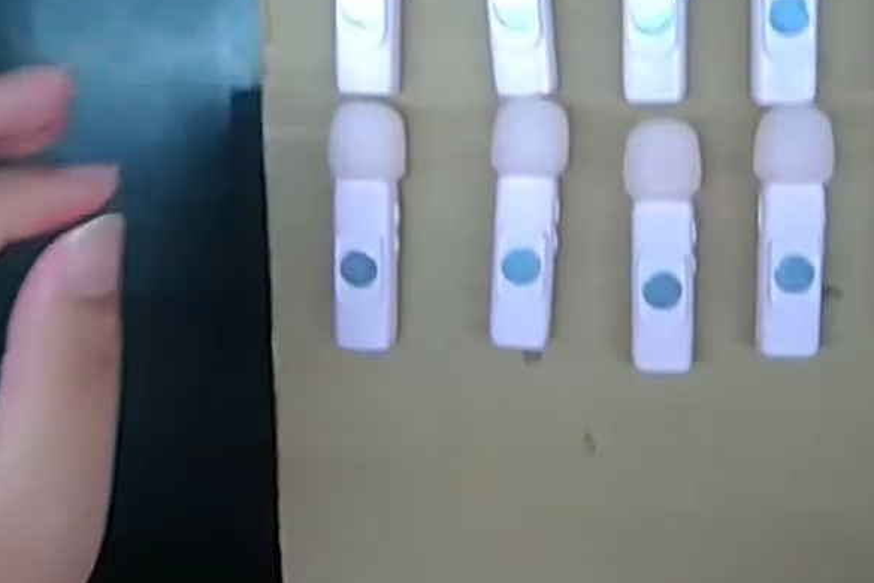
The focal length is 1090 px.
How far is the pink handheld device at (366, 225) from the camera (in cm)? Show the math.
Edges: (368, 100), (366, 352)
Real span across the view: about 6.7 cm
Span in pixels = sqrt((368 - 366)^2 + (352 - 100)^2) = 252 px
Depth = focal length * real span / span in pixels = 1090 * 6.7 / 252 = 29.0 cm
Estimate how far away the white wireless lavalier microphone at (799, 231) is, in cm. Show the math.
Edges: (796, 105), (796, 358)
Real span across the view: about 6.6 cm
Span in pixels = 358 - 105 = 253 px
Depth = focal length * real span / span in pixels = 1090 * 6.6 / 253 = 28.4 cm
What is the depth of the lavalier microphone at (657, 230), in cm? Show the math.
Edges: (662, 117), (662, 373)
Real span across the view: about 6.7 cm
Span in pixels = 373 - 117 = 256 px
Depth = focal length * real span / span in pixels = 1090 * 6.7 / 256 = 28.5 cm
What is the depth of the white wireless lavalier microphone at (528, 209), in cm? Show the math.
Edges: (529, 98), (528, 353)
Real span across the view: about 6.7 cm
Span in pixels = sqrt((529 - 528)^2 + (353 - 98)^2) = 255 px
Depth = focal length * real span / span in pixels = 1090 * 6.7 / 255 = 28.6 cm
